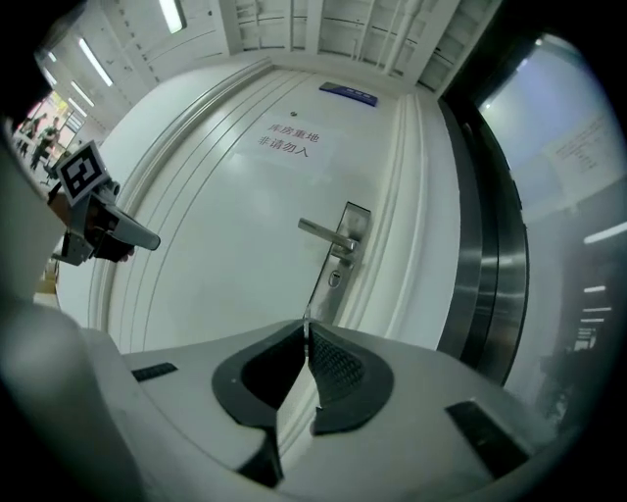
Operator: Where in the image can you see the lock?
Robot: [335, 278]
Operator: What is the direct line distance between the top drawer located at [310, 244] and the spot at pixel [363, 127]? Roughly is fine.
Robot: top drawer not found
